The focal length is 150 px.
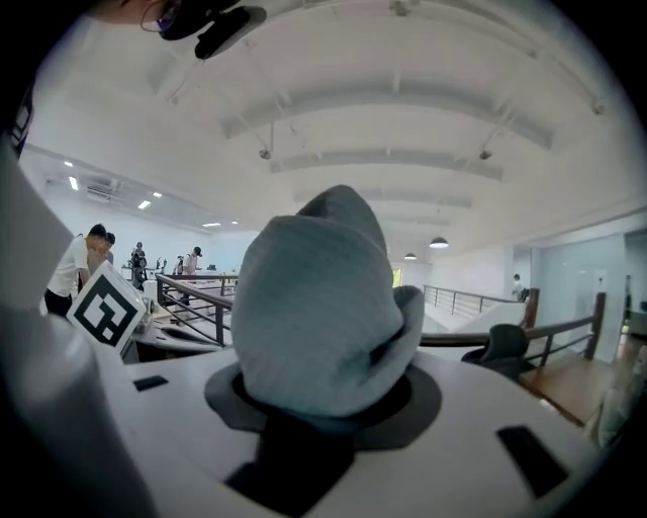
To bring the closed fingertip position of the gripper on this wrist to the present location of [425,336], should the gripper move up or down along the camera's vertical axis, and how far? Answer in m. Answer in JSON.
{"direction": "down", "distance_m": 0.366}

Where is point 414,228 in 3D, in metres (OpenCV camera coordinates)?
(3.603, -1.332, 5.495)

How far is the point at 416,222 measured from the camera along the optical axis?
4.99 m

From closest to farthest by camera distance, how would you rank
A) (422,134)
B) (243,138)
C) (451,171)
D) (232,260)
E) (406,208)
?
(422,134) → (243,138) → (451,171) → (406,208) → (232,260)

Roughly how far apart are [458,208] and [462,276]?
7.186 ft

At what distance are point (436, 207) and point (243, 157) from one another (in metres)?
5.46

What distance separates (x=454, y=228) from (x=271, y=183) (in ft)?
20.26

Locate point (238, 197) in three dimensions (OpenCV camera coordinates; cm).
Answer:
(-178.6, -131.6, 276.7)

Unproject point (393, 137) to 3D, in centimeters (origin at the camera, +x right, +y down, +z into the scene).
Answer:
(126.8, -228.5, 219.6)

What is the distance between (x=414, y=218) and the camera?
4.91 metres

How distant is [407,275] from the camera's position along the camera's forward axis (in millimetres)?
6264

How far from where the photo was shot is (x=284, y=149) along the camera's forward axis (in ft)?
9.17

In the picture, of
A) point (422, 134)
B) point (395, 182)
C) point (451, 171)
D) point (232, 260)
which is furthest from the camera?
point (232, 260)

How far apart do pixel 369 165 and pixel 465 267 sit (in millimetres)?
4315

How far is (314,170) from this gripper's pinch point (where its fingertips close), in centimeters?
416.7

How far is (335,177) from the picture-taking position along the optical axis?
148.15 inches

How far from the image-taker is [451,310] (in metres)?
4.24

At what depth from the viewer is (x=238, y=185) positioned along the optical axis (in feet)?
8.90

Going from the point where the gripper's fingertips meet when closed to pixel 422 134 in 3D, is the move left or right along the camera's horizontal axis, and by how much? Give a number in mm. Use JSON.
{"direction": "right", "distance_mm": 1720}

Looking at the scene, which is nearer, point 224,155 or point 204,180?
point 204,180

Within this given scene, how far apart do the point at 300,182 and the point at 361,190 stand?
1816mm

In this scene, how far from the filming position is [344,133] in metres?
2.30

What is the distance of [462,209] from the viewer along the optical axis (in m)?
3.67

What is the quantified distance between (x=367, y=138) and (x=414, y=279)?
230.50 inches

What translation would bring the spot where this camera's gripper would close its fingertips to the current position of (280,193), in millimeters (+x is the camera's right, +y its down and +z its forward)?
(-1289, -2044, 4062)

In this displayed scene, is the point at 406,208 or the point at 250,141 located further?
the point at 406,208

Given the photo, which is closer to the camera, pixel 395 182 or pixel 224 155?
pixel 224 155
